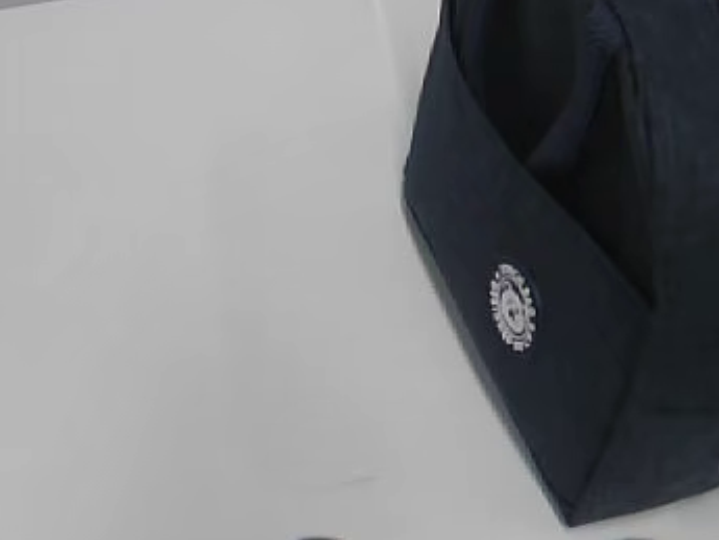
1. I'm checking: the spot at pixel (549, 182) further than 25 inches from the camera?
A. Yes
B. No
B
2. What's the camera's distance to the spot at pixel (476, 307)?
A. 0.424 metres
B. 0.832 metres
A
